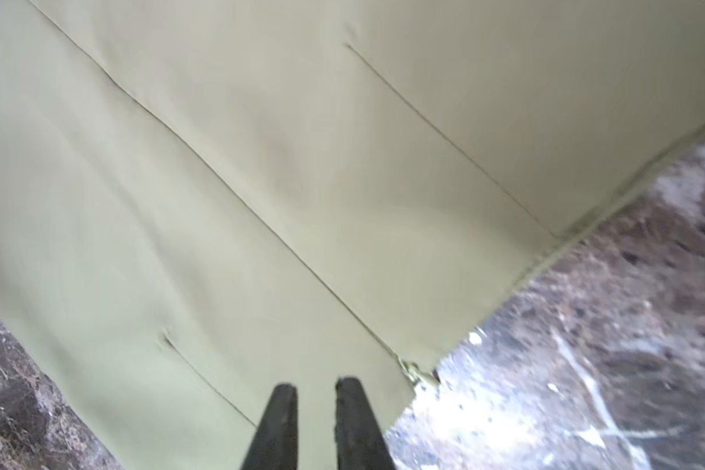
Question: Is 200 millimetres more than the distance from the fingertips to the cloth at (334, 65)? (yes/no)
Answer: Yes.

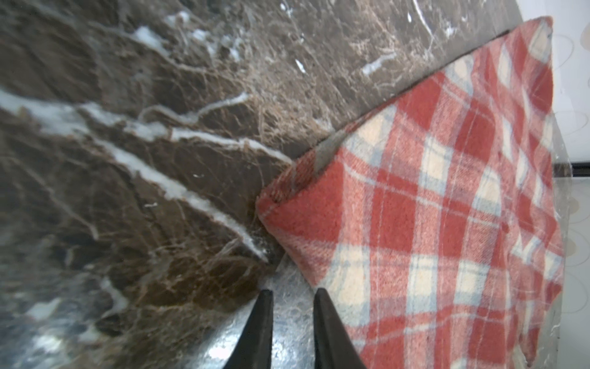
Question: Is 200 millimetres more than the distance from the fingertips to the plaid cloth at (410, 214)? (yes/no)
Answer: Yes.

